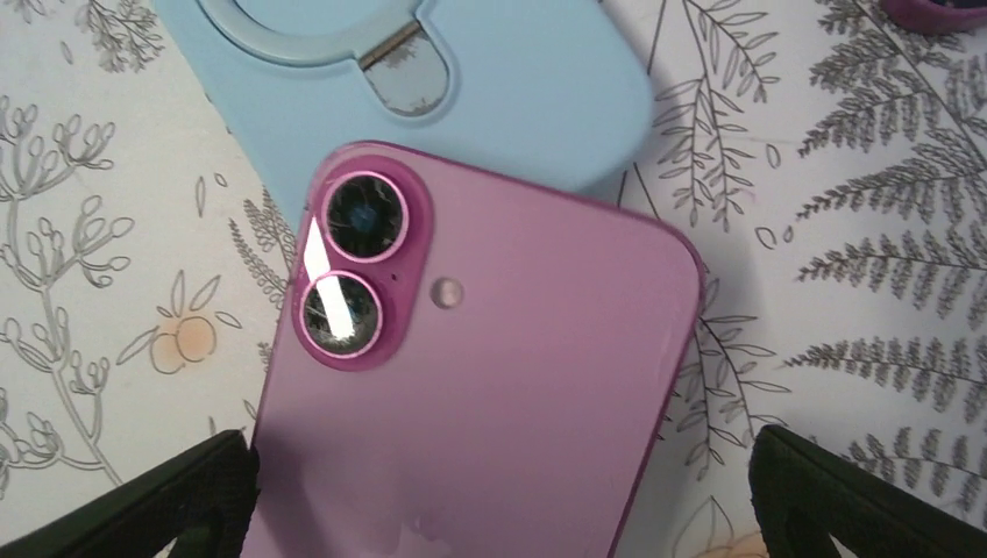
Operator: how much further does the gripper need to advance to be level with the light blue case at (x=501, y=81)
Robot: Something like 3.2 centimeters.
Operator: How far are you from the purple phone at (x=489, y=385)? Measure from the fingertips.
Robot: Estimated at 1.8 centimeters.
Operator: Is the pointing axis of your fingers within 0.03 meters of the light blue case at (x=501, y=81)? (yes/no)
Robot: no
